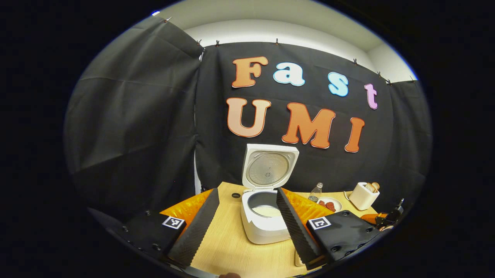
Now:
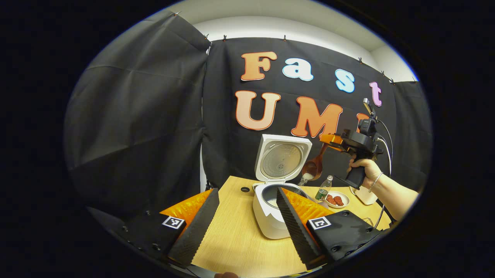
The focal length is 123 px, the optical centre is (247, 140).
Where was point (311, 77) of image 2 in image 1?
[302, 82]
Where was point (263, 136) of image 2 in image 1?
[248, 145]
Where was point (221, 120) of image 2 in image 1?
[213, 127]
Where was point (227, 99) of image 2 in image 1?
[220, 106]
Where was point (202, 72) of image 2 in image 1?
[194, 79]
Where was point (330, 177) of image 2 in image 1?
[320, 185]
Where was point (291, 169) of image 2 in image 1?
[279, 177]
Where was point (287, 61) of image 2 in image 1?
[278, 66]
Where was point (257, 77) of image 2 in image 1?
[248, 83]
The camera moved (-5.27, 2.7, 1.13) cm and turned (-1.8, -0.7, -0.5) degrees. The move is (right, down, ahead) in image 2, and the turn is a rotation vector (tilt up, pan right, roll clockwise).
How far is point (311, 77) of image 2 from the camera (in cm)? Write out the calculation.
Match in image 1: (302, 82)
Lens distortion: too large to triangulate
Depth ≈ 70.6 cm
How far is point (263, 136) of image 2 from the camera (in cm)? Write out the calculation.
Match in image 1: (248, 145)
Lens distortion: small
With the camera's turn undone = (248, 145) rotated by (1.8, 0.7, 0.5) degrees = (249, 141)
Shift in x = 249 − 263 = -14 px
Pixels from centre = 249 − 247 = 2 px
Depth = (focal length × move right − pixels from centre × move ahead) ÷ shift = (123 × (-5.27) − 2 × 1.13) ÷ (-14) = (-648.21 − 2.26) ÷ (-14) = -650.47 ÷ (-14) = 46.5 cm
